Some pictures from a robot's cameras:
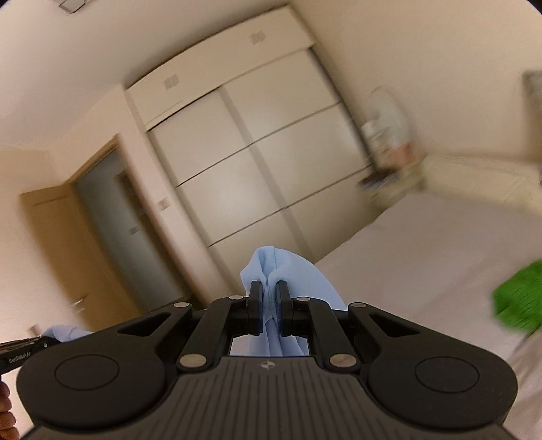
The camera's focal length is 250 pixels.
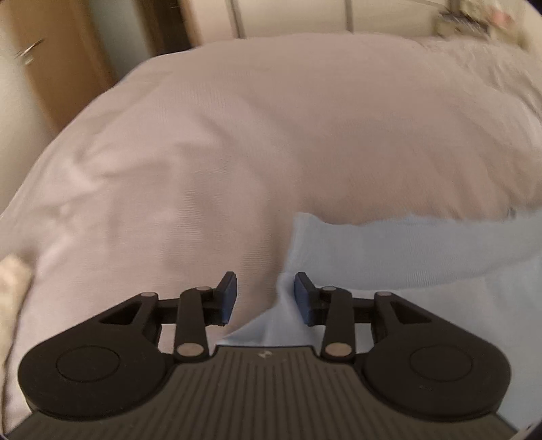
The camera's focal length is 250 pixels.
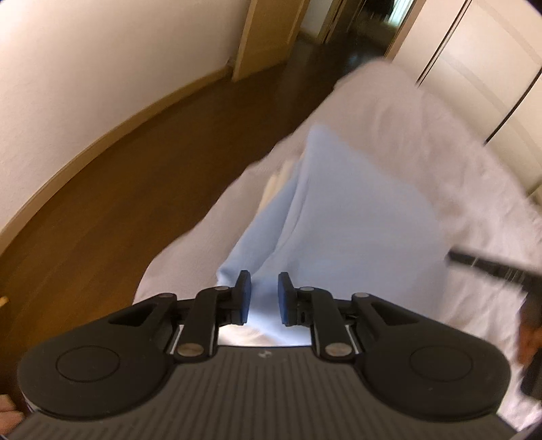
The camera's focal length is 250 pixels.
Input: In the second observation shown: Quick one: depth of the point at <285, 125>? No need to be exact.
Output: I'd say 0.3 m.
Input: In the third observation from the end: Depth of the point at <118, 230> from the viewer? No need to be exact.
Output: The depth is 2.7 m.
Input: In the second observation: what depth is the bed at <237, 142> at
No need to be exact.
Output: It's 0.3 m away.
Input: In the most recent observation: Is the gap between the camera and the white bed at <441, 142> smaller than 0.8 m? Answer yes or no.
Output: yes
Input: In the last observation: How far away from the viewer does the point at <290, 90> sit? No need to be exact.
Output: Maybe 1.7 m.
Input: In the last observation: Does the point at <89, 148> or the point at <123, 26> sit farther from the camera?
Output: The point at <89, 148> is deeper.
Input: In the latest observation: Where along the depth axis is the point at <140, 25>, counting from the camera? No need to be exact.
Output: It's roughly 0.7 m from the lens.
